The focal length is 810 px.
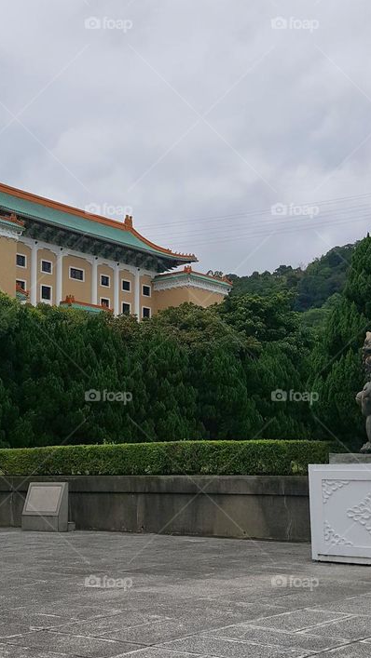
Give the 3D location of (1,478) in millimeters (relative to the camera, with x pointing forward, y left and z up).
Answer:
(15712, 3609, -2943)

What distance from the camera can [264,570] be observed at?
8.42m

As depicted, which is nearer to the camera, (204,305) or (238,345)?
(238,345)

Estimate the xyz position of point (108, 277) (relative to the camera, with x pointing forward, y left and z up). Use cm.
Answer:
(6013, 574, 381)

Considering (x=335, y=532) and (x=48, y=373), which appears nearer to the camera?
(x=335, y=532)

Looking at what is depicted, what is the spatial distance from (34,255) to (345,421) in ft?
139

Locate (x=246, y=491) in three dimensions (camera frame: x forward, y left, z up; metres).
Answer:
(12.25, -0.92, -2.48)

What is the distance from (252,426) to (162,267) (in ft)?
118

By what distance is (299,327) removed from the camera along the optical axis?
4292 centimetres

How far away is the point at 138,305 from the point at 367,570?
5399 cm

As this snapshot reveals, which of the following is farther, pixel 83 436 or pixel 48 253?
pixel 48 253

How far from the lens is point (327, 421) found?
14091 millimetres

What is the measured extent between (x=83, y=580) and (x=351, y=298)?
9167mm

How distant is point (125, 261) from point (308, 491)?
50.7 metres

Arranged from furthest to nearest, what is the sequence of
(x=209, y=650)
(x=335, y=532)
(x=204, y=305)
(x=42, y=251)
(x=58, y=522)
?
(x=204, y=305)
(x=42, y=251)
(x=58, y=522)
(x=335, y=532)
(x=209, y=650)

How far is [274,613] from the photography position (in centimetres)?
576

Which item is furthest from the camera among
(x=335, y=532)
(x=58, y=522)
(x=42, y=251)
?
(x=42, y=251)

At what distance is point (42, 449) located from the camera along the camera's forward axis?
1549 centimetres

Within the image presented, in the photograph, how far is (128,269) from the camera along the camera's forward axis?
61862mm

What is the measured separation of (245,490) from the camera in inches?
483

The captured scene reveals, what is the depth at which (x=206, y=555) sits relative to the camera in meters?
9.99

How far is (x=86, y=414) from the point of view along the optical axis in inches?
1005

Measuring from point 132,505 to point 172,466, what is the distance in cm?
104
